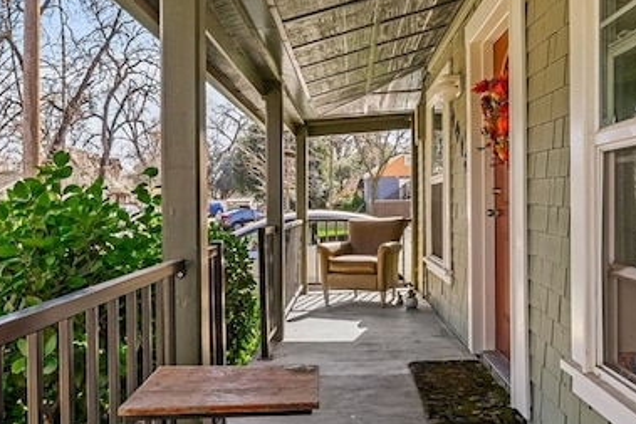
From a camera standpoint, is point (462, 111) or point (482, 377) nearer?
point (482, 377)

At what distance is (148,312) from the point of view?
187cm

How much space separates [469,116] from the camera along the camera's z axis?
4.04 meters

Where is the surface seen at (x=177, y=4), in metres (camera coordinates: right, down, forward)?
(-0.53, -0.79, 2.16)

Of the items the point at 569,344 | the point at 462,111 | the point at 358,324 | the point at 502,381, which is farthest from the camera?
the point at 358,324

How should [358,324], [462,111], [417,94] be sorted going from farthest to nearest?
[417,94]
[358,324]
[462,111]

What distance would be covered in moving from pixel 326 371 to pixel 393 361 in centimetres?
54

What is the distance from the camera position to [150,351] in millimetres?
1848

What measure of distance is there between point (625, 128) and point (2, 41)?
36.6 ft

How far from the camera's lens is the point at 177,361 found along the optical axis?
7.09 feet

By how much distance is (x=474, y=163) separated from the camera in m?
3.91

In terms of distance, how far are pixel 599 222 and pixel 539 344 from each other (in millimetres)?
862

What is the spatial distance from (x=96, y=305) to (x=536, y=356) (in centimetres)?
202

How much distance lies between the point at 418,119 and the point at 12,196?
5.38 metres

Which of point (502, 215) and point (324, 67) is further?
point (324, 67)

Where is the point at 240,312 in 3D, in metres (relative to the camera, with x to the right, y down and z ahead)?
(-0.53, 0.70, 3.93)

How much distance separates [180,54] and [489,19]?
215 cm

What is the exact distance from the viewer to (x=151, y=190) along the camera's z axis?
2.42 meters

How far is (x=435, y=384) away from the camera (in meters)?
3.39

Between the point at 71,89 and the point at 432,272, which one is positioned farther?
the point at 71,89

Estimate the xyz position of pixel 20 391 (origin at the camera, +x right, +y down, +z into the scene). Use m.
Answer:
(-0.87, 0.53, 1.70)

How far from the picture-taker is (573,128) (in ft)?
6.93

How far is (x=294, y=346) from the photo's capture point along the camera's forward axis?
449 centimetres
